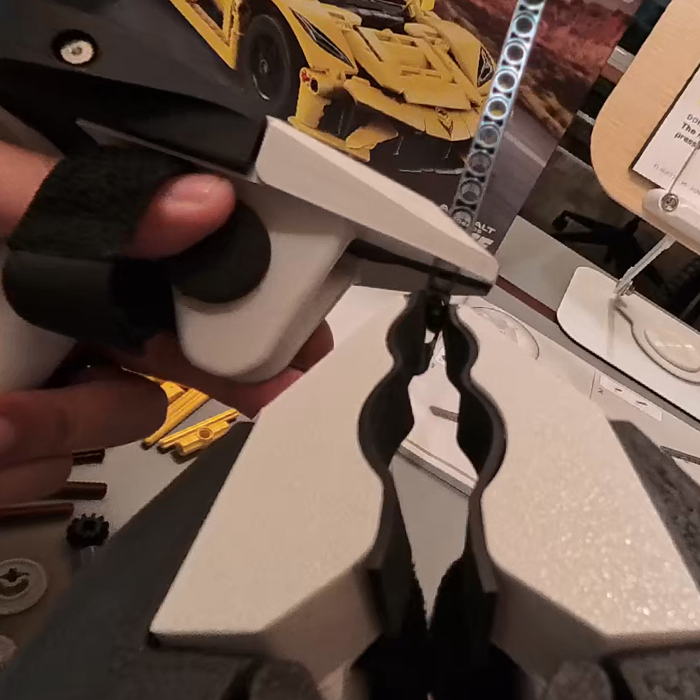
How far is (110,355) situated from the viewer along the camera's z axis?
173mm

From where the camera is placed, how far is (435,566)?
0.260 m

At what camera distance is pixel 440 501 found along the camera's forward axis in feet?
0.951

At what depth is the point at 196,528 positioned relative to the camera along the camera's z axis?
80mm

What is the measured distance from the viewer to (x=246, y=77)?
0.453m

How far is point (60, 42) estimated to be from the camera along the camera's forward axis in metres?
0.129

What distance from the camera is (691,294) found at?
1809mm

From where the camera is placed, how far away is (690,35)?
1.208 feet
